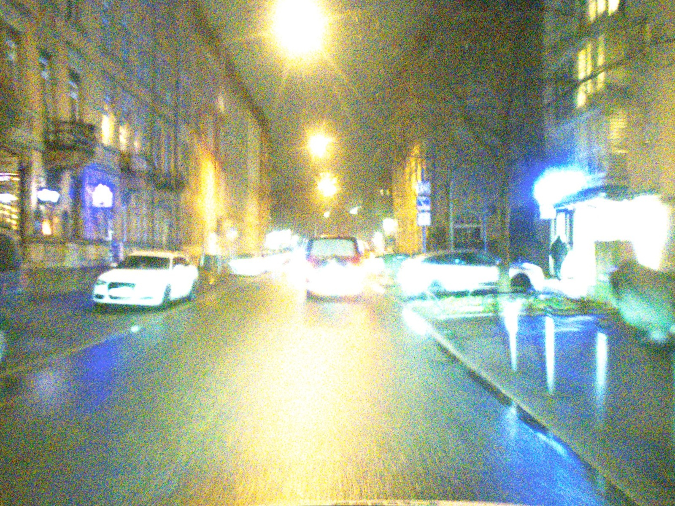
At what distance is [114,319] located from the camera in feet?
55.9

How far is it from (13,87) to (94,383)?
14.9m

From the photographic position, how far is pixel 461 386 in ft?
26.5

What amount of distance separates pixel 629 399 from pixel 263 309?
11.8 meters

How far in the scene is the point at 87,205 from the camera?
25189 mm

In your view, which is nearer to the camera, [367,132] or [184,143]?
[367,132]

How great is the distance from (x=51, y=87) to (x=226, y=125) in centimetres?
3488

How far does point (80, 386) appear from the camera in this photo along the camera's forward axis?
783 cm

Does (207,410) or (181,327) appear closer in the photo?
(207,410)

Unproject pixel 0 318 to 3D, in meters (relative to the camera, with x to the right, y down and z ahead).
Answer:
(-4.43, 0.83, 9.04)

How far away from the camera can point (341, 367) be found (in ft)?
30.2

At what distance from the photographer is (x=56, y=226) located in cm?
2267

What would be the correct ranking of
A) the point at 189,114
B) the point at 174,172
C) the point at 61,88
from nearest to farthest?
the point at 61,88
the point at 174,172
the point at 189,114

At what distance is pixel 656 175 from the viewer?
22.7 m

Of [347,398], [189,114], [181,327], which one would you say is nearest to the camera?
[347,398]

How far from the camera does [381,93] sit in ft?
50.2

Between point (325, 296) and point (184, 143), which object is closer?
point (325, 296)

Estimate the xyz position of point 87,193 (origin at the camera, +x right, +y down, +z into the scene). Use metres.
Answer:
(-9.16, -2.09, 25.16)

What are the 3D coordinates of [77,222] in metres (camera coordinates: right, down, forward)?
(-9.42, -1.05, 24.86)

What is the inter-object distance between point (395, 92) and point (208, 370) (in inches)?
325

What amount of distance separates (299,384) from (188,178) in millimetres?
36386

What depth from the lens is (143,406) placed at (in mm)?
6783

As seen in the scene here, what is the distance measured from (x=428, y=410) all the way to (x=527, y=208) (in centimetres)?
3724
